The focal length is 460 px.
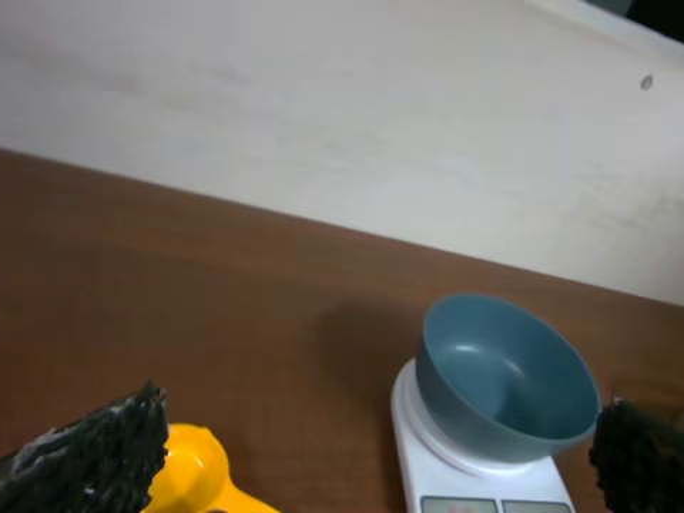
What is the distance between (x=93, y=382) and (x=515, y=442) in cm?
33.3

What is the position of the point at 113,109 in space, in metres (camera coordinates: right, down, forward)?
(-0.278, -0.181, 0.594)

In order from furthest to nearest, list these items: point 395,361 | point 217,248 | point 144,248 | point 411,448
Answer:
point 217,248
point 144,248
point 395,361
point 411,448

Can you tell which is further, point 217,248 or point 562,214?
point 562,214

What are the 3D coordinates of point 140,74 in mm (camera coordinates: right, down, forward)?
(-237, -216, 572)

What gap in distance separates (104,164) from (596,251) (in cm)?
76.3

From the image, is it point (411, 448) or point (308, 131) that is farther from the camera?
point (308, 131)

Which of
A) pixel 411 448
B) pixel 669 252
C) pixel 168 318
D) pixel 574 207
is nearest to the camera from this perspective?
pixel 411 448

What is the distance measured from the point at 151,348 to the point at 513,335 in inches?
13.60

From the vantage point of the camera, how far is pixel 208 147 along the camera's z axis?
2.056 feet

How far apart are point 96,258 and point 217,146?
21.2cm

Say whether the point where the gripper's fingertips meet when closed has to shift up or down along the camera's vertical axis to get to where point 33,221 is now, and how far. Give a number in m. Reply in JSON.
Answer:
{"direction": "up", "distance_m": 0.071}

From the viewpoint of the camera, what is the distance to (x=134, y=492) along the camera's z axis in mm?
88

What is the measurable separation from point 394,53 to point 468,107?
0.123 m

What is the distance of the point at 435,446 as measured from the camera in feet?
1.261

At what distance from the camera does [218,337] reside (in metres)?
0.461

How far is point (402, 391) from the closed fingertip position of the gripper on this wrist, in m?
0.349

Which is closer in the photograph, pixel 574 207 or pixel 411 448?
pixel 411 448

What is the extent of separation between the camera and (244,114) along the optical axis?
60.3 cm

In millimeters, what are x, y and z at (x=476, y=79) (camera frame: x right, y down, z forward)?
(175, -231, 585)

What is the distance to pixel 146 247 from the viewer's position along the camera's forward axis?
1.771 ft

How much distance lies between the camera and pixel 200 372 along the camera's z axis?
42.1 centimetres

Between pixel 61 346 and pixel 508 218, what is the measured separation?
23.39 inches

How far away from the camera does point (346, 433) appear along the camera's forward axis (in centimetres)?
40.9

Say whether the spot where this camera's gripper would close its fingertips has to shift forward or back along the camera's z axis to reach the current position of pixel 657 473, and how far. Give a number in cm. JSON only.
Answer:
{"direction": "back", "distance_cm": 2.1}

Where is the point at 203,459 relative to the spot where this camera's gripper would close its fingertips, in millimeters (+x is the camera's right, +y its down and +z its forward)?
(-106, 110, 242)

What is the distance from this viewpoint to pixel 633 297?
2.653 feet
